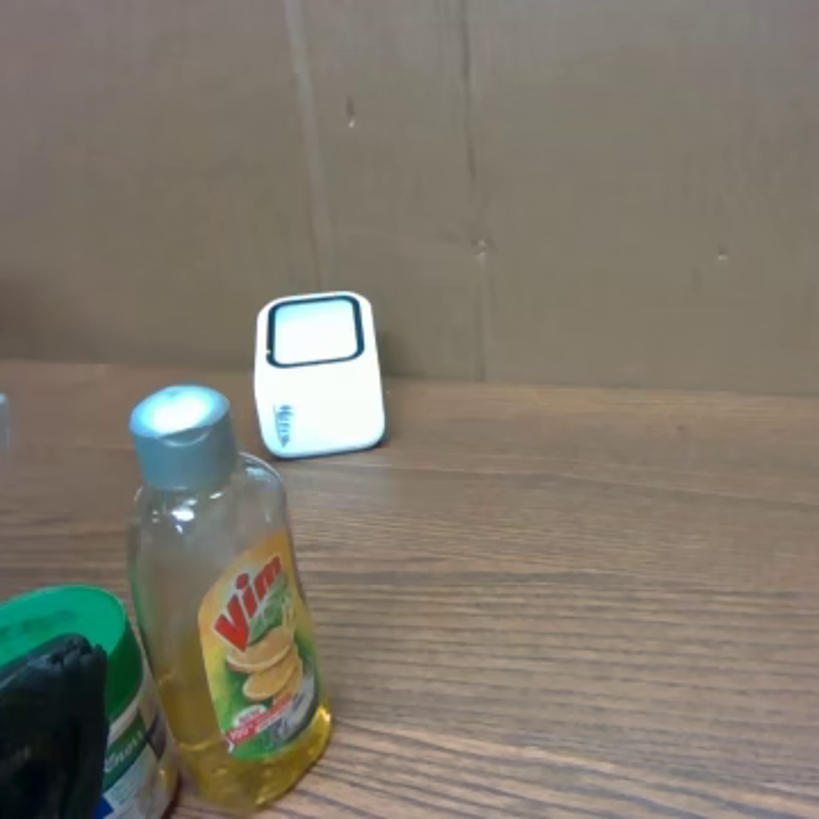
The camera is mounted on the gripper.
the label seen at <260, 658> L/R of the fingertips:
Left.
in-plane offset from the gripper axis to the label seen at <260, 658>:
Left by 8.5 cm, down by 12.1 cm.
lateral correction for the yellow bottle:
Left by 9.3 cm.
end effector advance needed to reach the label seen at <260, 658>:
13.0 cm.
